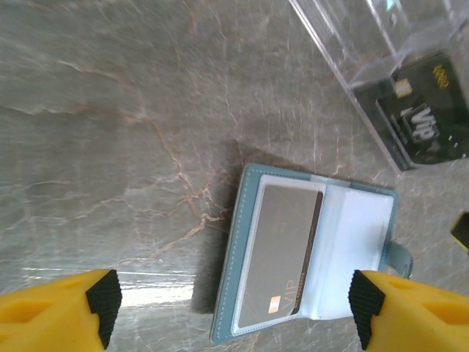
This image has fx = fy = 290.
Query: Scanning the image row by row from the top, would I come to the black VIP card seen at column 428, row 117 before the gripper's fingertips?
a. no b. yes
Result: b
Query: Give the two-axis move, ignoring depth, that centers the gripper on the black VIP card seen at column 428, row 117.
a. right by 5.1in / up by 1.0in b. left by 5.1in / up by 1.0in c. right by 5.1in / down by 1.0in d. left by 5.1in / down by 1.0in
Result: a
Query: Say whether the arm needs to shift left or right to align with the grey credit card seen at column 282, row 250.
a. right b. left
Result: a
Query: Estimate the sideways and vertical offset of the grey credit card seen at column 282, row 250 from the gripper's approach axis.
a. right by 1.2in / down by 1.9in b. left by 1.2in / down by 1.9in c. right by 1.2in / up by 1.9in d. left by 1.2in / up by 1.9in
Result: a
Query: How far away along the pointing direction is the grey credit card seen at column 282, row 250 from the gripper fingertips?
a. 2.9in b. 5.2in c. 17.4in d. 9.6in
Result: a
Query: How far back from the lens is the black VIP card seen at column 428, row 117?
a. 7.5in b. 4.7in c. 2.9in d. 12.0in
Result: a
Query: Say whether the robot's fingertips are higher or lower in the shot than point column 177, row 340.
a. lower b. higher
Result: b
